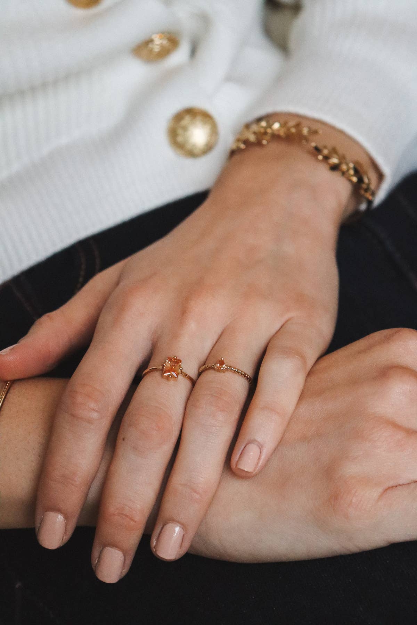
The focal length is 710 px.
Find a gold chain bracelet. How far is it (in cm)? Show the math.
Location: (322, 152)
Edges: (245, 124), (374, 191)
Apparent size = √((374 − 245)² + (191 − 124)²) = 145 px
True size ≈ 6.2 cm
Depth = focal length × true size ÷ apparent size = 710 × 6.2 ÷ 145 = 30.4 cm
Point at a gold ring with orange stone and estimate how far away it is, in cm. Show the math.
Location: (226, 368)
Edges: (203, 364), (252, 378)
Apparent size = √((252 − 203)² + (378 − 364)²) = 51 px
True size ≈ 1.7 cm
Depth = focal length × true size ÷ apparent size = 710 × 1.7 ÷ 51 = 23.7 cm
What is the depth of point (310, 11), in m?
0.337
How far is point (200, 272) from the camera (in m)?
0.257
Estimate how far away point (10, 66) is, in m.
0.277
